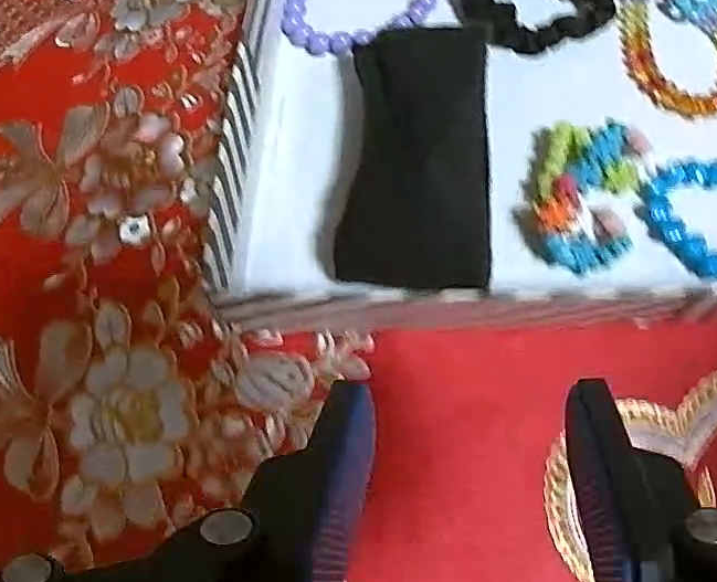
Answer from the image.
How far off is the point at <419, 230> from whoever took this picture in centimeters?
21.3cm

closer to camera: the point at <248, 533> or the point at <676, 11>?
the point at <248, 533>

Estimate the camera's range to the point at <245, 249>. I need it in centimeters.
24.1cm

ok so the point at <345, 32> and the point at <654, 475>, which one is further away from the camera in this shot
the point at <345, 32>

